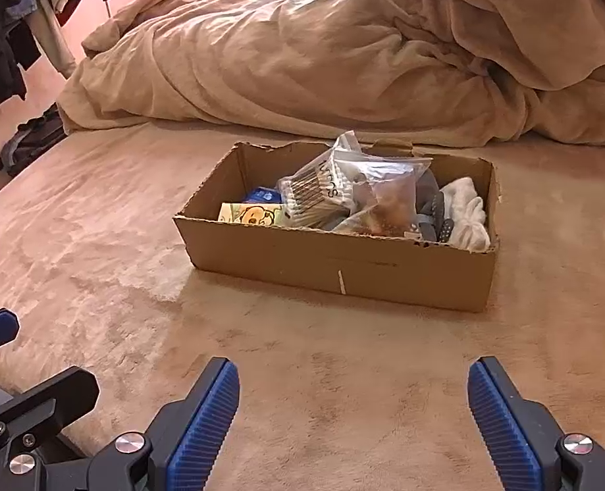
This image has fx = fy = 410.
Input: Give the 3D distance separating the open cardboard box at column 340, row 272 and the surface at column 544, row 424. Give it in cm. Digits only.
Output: 22.9
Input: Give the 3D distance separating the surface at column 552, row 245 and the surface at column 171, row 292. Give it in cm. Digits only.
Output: 35.2
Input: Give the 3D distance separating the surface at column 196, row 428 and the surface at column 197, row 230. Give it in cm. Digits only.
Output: 25.2
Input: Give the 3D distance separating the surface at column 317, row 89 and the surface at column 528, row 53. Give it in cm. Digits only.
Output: 27.1
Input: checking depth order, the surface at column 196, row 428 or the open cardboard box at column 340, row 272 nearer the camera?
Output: surface at column 196, row 428
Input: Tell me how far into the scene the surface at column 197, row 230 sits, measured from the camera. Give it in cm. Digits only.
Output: 32.7
